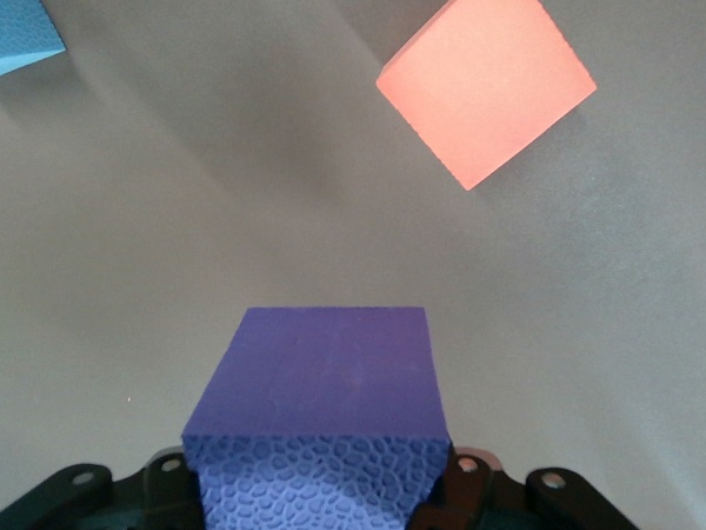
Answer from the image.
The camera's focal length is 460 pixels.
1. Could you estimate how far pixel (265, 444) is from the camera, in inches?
3.9 in.
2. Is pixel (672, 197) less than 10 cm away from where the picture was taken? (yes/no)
No.
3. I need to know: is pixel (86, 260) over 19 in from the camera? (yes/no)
No.
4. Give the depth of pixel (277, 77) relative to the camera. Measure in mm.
239 mm.
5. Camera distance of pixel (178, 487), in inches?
4.0 in.
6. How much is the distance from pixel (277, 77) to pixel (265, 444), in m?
0.197 m.
